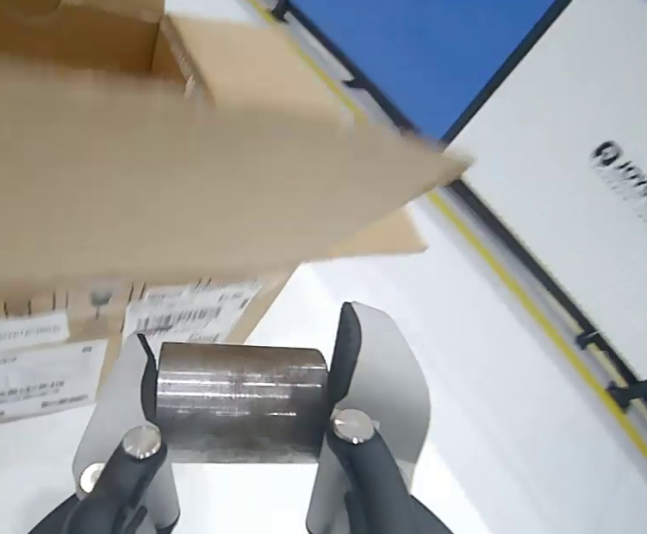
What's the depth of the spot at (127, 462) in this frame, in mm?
Close to 74 millimetres.
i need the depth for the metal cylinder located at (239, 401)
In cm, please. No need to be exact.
10 centimetres.
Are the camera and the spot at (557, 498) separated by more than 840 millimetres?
Yes
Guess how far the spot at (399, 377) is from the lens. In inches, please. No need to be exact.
It's about 4 inches away.
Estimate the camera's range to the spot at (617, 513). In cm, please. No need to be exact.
It's roughly 147 centimetres from the lens.
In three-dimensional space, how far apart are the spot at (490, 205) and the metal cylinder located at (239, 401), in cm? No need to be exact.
The distance is about 235 centimetres.
